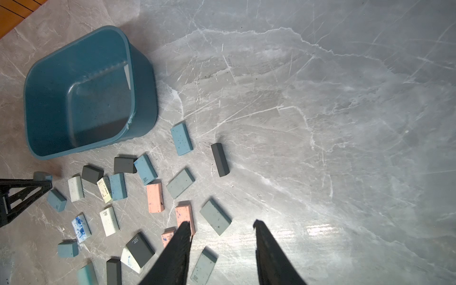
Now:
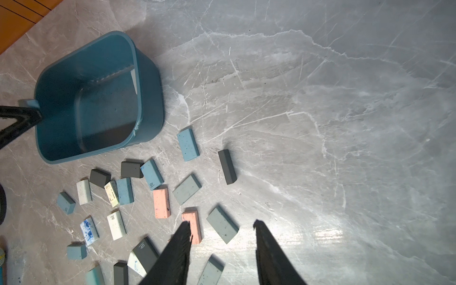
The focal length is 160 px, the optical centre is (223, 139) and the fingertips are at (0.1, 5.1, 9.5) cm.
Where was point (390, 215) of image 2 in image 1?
[373, 203]
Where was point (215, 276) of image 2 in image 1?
[208, 268]
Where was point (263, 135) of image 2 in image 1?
[254, 129]
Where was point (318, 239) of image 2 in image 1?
[307, 227]
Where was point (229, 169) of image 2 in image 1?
[222, 163]
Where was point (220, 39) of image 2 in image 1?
[212, 35]
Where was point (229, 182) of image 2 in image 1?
[222, 175]
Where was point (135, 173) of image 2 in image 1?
[128, 168]
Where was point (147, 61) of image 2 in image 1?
[141, 57]
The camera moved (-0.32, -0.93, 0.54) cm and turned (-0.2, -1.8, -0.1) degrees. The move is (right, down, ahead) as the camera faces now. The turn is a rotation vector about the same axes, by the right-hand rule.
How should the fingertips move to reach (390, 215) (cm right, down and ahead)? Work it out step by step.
Same point in image 1: (373, 203)
Lens distortion: small
Corrected for the turn = (373, 203) rotated by (0.2, 1.8, 0.1) degrees = (382, 205)
Disparity in y = 205 − 215 = -10 px
Pixels from centre = 205 − 139 = 66 px
Depth = (focal length × move down − pixels from centre × move ahead) / disparity = (160 × (-0.93) − 66 × 0.54) / (-10) = (-148.8 − 35.64) / (-10) = -184.44 / (-10) = 18.4 cm
Right of the camera ≈ 19.3 cm
Down from the camera ≈ 8.3 cm
From the fingertips = (right, down, depth) − fingertips = (19.3, 8.3, 18.4) − (0.1, 5.1, 9.5) = (19.2, 3.2, 8.9) cm
Is that point where the fingertips would close? no
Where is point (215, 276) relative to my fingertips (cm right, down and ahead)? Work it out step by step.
Same point in image 1: (208, 268)
Lens distortion: small
Corrected for the turn = (208, 268) rotated by (0.2, 1.8, 0.1) degrees = (213, 267)
Disparity in y = 267 − 276 = -9 px, too small to triangulate
Depth by eye ≈ 23.6 cm
Right of the camera ≈ -1.1 cm
Down from the camera ≈ 18.9 cm
From the fingertips = (right, down, depth) − fingertips = (-1.1, 18.9, 23.6) − (0.1, 5.1, 9.5) = (-1.2, 13.8, 14.1) cm
Is that point where the fingertips would close? no
